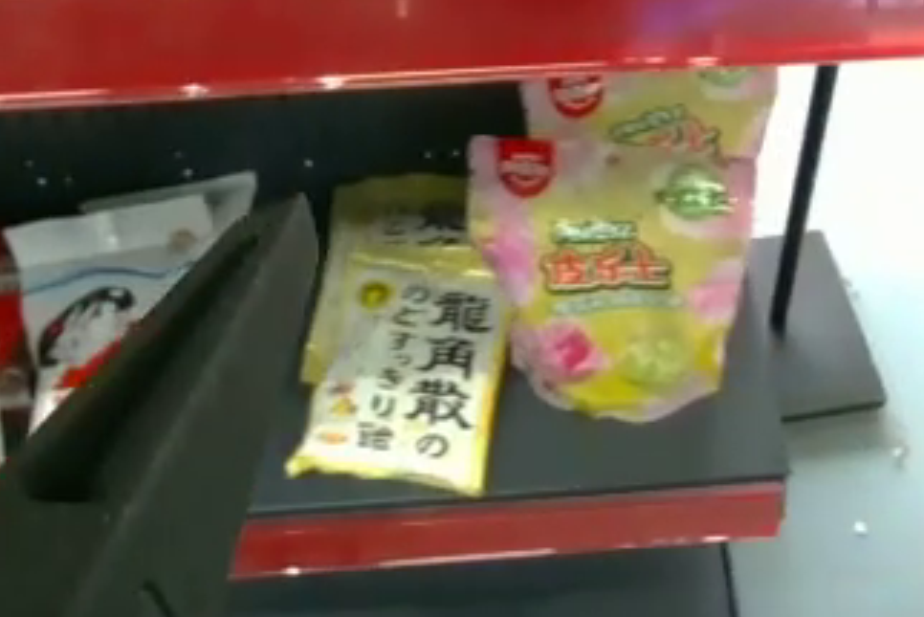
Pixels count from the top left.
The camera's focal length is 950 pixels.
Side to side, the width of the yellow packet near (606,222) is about 0.151 metres.
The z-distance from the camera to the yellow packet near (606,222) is 0.568 metres.
